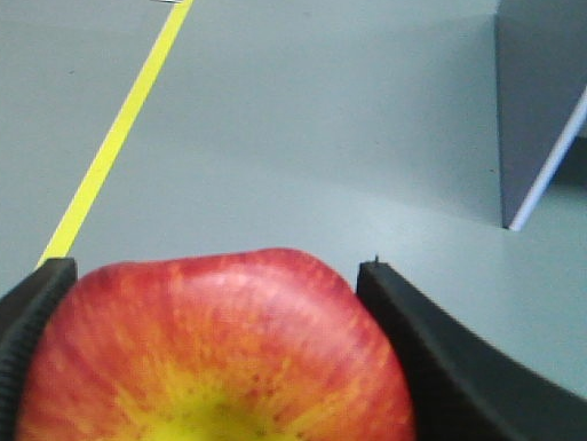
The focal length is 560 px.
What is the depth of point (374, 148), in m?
1.455
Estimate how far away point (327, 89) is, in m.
1.607
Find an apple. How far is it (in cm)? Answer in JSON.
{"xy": [250, 352], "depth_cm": 9.5}
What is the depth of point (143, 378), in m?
0.093
